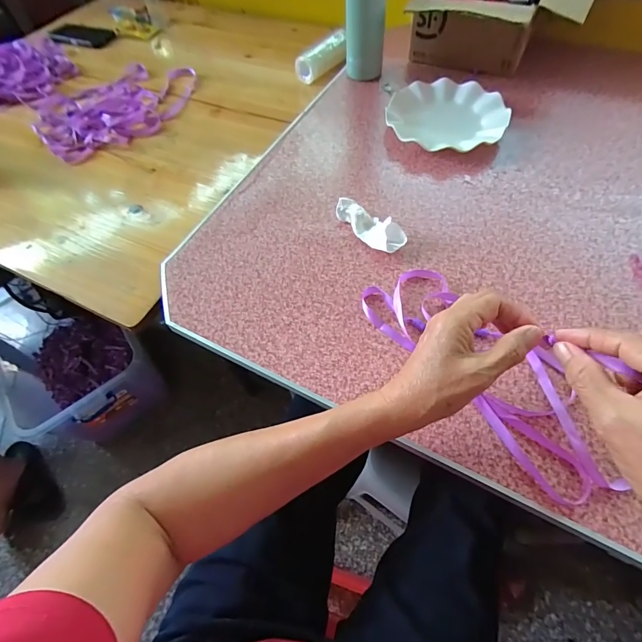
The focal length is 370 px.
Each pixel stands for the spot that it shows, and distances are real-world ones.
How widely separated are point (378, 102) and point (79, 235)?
20.68 inches

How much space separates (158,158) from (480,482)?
65.7 centimetres

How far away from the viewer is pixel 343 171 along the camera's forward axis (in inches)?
21.60

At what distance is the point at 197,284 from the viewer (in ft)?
1.493

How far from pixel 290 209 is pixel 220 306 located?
0.575 feet

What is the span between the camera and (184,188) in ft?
1.937

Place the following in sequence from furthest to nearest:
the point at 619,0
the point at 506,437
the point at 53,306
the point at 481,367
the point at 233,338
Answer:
1. the point at 53,306
2. the point at 619,0
3. the point at 233,338
4. the point at 506,437
5. the point at 481,367

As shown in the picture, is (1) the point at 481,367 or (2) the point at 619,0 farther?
(2) the point at 619,0

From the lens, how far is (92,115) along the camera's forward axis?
2.169ft

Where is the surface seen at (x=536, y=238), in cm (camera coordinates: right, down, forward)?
(27.0, -10.3, 45.8)

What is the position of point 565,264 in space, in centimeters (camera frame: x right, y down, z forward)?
(29.3, -6.8, 43.8)

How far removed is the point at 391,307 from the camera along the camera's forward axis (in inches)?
16.36

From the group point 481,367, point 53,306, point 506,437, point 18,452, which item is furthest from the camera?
point 18,452

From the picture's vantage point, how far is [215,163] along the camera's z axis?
0.630 meters

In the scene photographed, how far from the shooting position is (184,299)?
17.49 inches

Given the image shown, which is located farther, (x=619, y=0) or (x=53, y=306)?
(x=53, y=306)

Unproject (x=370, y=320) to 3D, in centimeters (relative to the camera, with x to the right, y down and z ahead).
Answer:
(5.6, 0.0, 41.6)

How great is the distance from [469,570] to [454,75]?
790 mm

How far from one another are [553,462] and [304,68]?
74.4 cm

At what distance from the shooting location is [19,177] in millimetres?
635

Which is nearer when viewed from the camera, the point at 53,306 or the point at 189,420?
the point at 53,306

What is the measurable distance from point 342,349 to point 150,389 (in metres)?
0.893

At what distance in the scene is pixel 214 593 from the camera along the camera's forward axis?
440 mm
